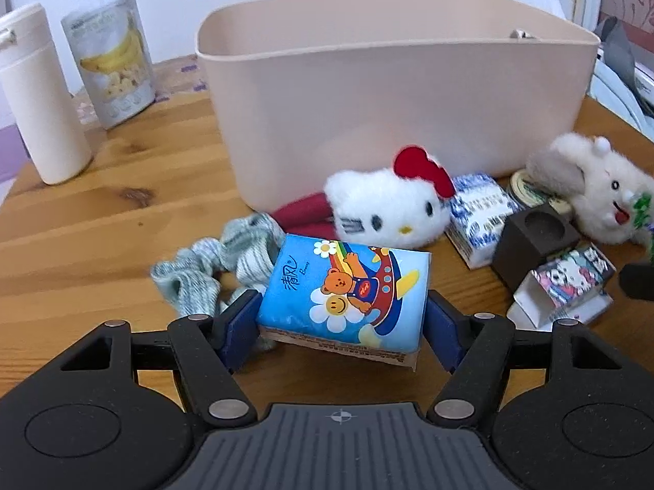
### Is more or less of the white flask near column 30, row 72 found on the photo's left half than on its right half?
more

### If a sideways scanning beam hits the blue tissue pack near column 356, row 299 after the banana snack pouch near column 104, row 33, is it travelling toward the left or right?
right

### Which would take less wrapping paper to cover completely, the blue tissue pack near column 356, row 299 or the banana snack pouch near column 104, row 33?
the blue tissue pack

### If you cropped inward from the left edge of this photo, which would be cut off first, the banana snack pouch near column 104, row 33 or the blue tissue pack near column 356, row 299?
the banana snack pouch

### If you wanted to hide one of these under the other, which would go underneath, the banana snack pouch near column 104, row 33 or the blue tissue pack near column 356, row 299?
the blue tissue pack

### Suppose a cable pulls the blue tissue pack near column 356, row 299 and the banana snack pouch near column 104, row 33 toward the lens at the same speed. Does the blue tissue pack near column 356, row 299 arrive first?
yes

